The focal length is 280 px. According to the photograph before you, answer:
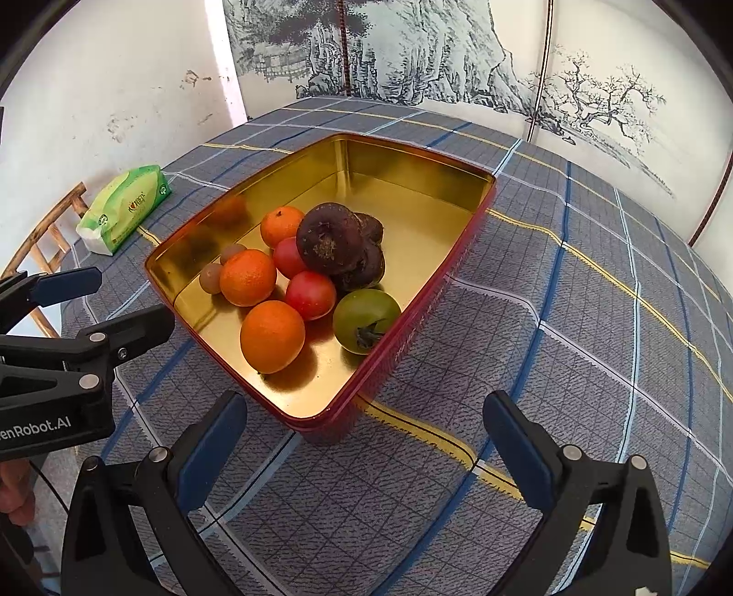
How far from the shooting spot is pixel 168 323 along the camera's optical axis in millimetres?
110

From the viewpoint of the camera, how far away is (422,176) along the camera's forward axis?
0.246m

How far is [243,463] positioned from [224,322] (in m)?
0.099

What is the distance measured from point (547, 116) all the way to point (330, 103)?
500 millimetres

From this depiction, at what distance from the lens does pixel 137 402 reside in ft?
0.475

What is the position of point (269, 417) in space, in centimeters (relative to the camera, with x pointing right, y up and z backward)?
(-5.4, -6.0, -14.6)

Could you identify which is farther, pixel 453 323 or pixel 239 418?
pixel 453 323

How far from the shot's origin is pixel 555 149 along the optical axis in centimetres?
44.9

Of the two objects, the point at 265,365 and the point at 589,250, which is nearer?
the point at 265,365

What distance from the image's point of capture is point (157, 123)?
2.028 feet

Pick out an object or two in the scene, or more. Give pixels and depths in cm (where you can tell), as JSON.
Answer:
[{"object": "green tomato", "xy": [367, 320], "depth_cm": 14.4}, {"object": "green tissue pack", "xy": [126, 209]}]

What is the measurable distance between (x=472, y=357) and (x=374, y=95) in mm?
748

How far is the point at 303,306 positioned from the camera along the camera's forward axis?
16.3 centimetres

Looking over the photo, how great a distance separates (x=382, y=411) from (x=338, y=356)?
0.042 m

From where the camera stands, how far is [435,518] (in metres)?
0.109

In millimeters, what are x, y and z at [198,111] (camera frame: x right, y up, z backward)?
(-626, 752, -720)

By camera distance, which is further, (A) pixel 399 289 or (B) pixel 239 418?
(A) pixel 399 289

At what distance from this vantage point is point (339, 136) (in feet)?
0.838
